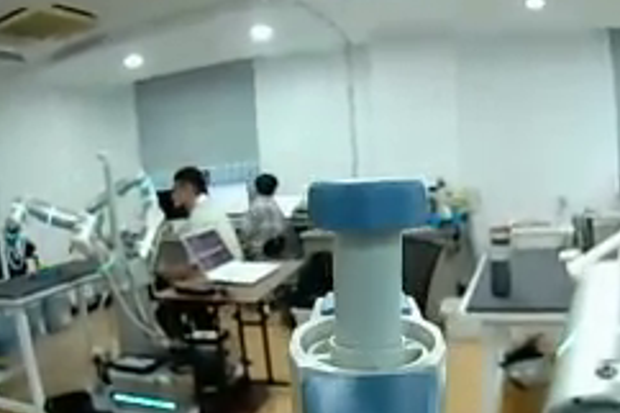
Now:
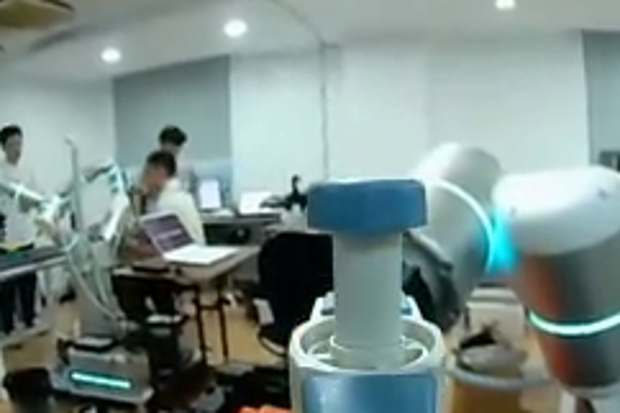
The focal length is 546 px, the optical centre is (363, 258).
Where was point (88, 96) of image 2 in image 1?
[111, 103]
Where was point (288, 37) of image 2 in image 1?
[314, 39]
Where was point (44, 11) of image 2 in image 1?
[66, 21]
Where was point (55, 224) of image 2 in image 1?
[91, 244]
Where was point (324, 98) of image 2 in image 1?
[351, 99]
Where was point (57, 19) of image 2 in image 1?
[79, 28]
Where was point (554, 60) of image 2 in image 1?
[582, 57]
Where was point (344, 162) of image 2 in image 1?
[373, 163]
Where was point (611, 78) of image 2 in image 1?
out of view
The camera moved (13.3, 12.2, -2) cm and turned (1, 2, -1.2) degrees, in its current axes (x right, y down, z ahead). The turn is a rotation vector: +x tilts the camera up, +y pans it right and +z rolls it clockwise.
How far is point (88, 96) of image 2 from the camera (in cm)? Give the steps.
Same point in image 1: (111, 103)
Lens distortion: too large to triangulate
Estimated depth ≈ 573.3 cm
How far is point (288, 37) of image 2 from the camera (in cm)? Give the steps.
Same point in image 1: (314, 39)
Lens distortion: too large to triangulate
Estimated depth ≈ 502.4 cm
